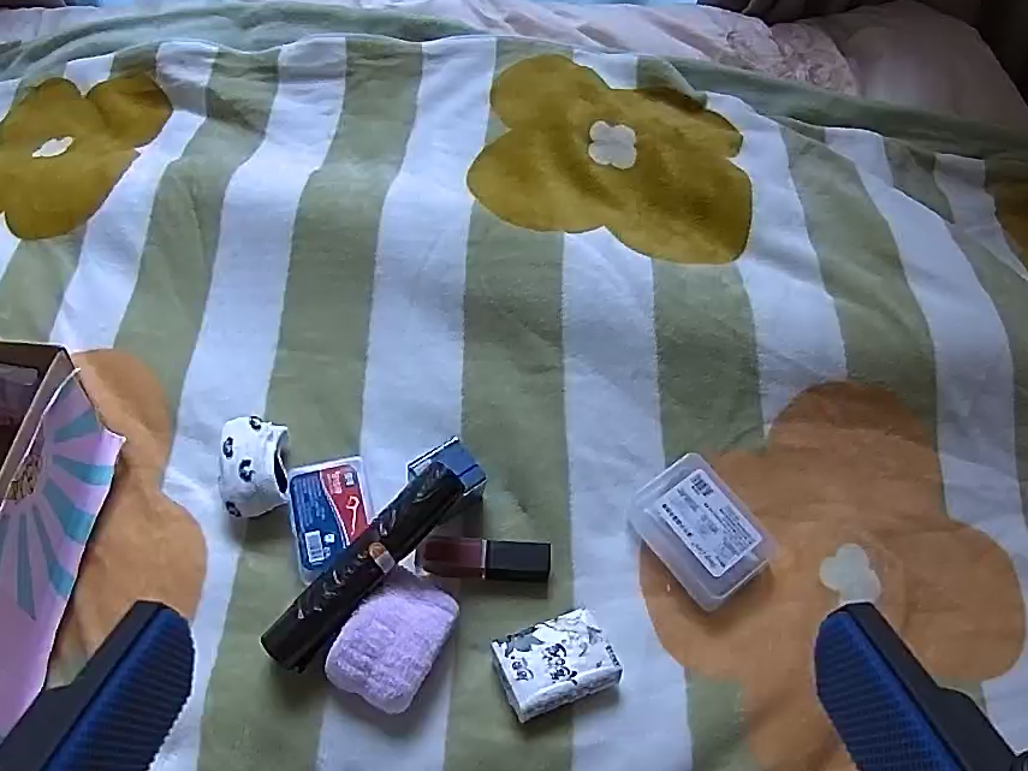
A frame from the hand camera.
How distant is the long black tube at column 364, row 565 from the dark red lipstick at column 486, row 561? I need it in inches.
About 3.1 inches apart.
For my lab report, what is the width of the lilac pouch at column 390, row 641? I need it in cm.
Something like 5.2 centimetres.
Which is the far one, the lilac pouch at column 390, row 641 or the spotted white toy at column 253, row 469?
The farther one is the spotted white toy.
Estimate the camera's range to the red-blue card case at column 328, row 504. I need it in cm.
It's roughly 42.8 centimetres from the lens.
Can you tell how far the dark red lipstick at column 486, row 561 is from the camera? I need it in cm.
Depth: 42.5 centimetres.
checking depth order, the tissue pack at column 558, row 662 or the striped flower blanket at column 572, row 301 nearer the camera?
the tissue pack
